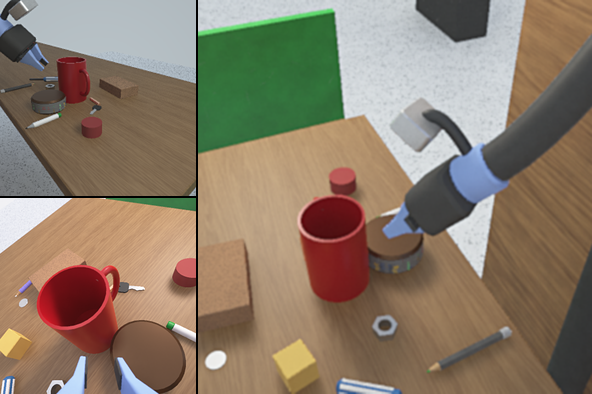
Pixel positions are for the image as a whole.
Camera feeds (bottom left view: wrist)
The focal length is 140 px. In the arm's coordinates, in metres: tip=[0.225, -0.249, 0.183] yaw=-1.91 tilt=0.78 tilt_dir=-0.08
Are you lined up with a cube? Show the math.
Cube: at (13, 344)
Spot straight below the gripper: (112, 372)
Error right in the picture ≈ -0.151 m
Error up in the picture ≈ 0.034 m
Picture right, in the arm's axes = (cos(yaw), sin(yaw)) = (cos(-1.91), sin(-1.91)) = (-0.333, -0.943)
Picture up, in the arm's axes = (-sin(yaw), cos(yaw)) = (0.943, -0.333)
Move = error right × picture right + error up × picture up = -0.151 × (-0.333, -0.943) + 0.034 × (0.943, -0.333) = (0.082, 0.131) m
Goal = tip + move = (0.225, -0.249) + (0.082, 0.131) = (0.307, -0.118) m
Length of the move = √(0.082² + 0.131²) = 0.155 m
Lined up (within 0.02 m)? 0.155 ≥ 0.02, so no
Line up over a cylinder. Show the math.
Cylinder: at (189, 272)
Spot straight below the gripper: (112, 372)
Error right in the picture ≈ 0.129 m
Error up in the picture ≈ 0.138 m
Picture right, in the arm's axes = (cos(yaw), sin(yaw)) = (cos(-1.91), sin(-1.91)) = (-0.333, -0.943)
Picture up, in the arm's axes = (-sin(yaw), cos(yaw)) = (0.943, -0.333)
Move = error right × picture right + error up × picture up = 0.129 × (-0.333, -0.943) + 0.138 × (0.943, -0.333) = (0.087, -0.168) m
Goal = tip + move = (0.225, -0.249) + (0.087, -0.168) = (0.312, -0.417) m
Length of the move = √(0.087² + (-0.168)²) = 0.189 m
Lined up already (within 0.02 m)? 0.189 ≥ 0.02, so no
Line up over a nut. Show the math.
Nut: at (53, 387)
Spot straight below the gripper: (112, 372)
Error right in the picture ≈ -0.083 m
Error up in the picture ≈ -0.022 m
Picture right, in the arm's axes = (cos(yaw), sin(yaw)) = (cos(-1.91), sin(-1.91)) = (-0.333, -0.943)
Picture up, in the arm's axes = (-sin(yaw), cos(yaw)) = (0.943, -0.333)
Move = error right × picture right + error up × picture up = -0.083 × (-0.333, -0.943) + (-0.022) × (0.943, -0.333) = (0.007, 0.086) m
Goal = tip + move = (0.225, -0.249) + (0.007, 0.086) = (0.232, -0.163) m
Length of the move = √(0.007² + 0.086²) = 0.086 m
Lined up already (within 0.02 m)? 0.086 ≥ 0.02, so no
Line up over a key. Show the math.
Key: at (126, 287)
Spot straight below the gripper: (112, 372)
Error right in the picture ≈ 0.036 m
Error up in the picture ≈ 0.140 m
Picture right, in the arm's axes = (cos(yaw), sin(yaw)) = (cos(-1.91), sin(-1.91)) = (-0.333, -0.943)
Picture up, in the arm's axes = (-sin(yaw), cos(yaw)) = (0.943, -0.333)
Move = error right × picture right + error up × picture up = 0.036 × (-0.333, -0.943) + 0.140 × (0.943, -0.333) = (0.120, -0.081) m
Goal = tip + move = (0.225, -0.249) + (0.120, -0.081) = (0.345, -0.330) m
Length of the move = √(0.120² + (-0.081)²) = 0.145 m
Lined up already (within 0.02 m)? 0.145 ≥ 0.02, so no
